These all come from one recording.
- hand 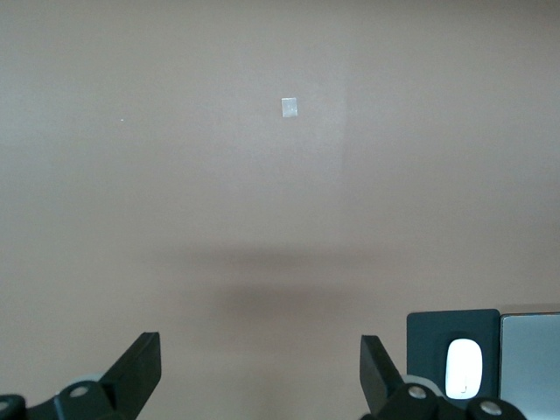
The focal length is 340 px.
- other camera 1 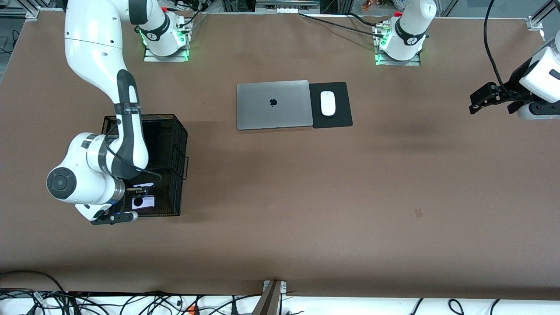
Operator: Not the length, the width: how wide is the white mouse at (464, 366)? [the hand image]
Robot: 6.2 cm
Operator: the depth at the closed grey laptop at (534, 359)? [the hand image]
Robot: 58.3 cm
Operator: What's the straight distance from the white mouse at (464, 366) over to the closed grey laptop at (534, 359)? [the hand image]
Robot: 12.2 cm
